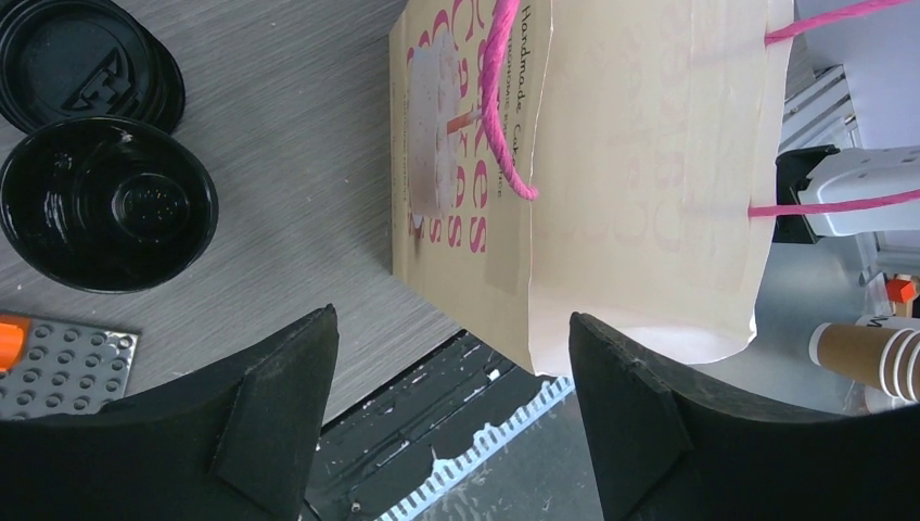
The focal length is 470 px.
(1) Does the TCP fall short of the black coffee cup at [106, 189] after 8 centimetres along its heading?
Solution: Yes
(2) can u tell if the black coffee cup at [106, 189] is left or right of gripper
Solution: Left
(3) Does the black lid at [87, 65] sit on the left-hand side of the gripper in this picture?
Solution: Yes
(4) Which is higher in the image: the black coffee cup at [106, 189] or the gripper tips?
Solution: The black coffee cup at [106, 189]
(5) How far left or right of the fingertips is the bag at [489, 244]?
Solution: Right by 1.5 centimetres
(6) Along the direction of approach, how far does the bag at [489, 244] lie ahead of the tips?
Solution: Approximately 4.7 centimetres
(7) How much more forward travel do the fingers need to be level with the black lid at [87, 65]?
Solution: Approximately 19.4 centimetres
